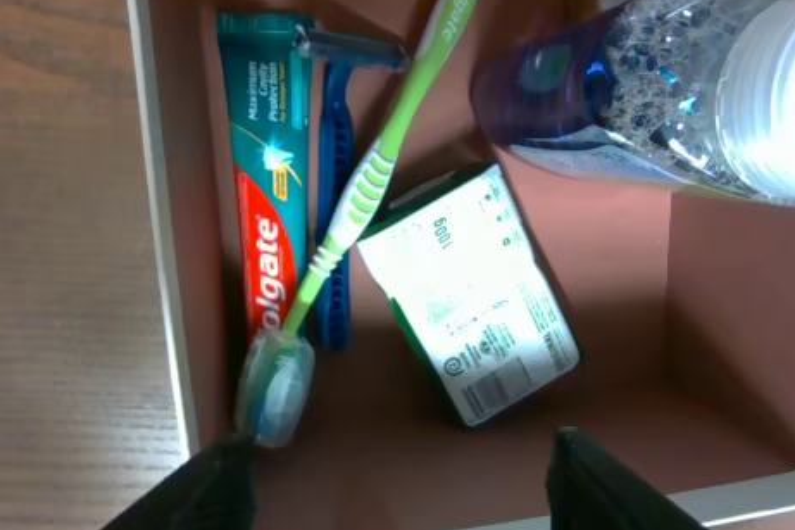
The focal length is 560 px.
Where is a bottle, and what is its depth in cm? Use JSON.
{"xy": [742, 88], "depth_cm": 11.0}
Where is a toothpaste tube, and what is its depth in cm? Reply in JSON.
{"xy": [268, 71], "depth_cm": 19.1}
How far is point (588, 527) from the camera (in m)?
0.07
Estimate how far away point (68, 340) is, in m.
0.21
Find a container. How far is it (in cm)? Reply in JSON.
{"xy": [723, 292], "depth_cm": 21.0}
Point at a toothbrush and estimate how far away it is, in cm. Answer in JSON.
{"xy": [359, 201], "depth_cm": 18.6}
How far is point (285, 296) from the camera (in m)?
0.20
